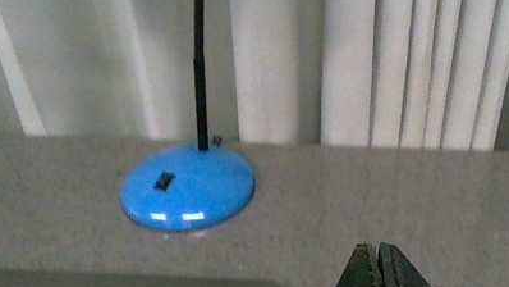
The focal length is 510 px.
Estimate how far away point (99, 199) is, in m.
0.53
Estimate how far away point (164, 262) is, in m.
0.46
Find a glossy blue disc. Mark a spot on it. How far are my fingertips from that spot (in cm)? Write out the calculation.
Where the fingertips would meet: at (360, 258), depth ≈ 10.0 cm
Glossy blue disc: at (184, 188), depth ≈ 50.6 cm
Forward = object depth − fingertip depth = 50.6 − 10.0 = 40.6 cm
Right of the fingertips ≈ -14.3 cm
Down from the fingertips ≈ 2.2 cm
Straight-line distance = √(forward² + right² + down²) = √(40.6² + (-14.3)² + 2.2²) = 43.1 cm
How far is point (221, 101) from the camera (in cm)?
63.3
